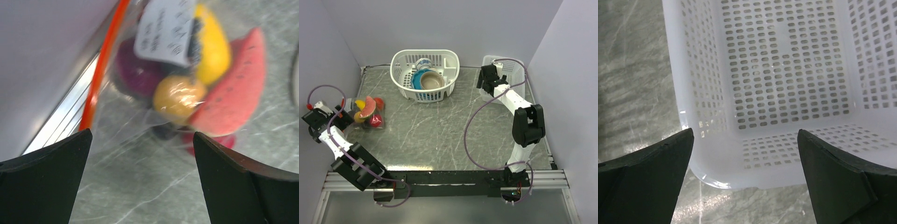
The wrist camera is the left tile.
From the end effector fingertips to the white label seen at (166,28) it is 11 centimetres.
Measured along the approach axis, the fingertips are short of the watermelon slice seen at (231,93) by 7 centimetres.
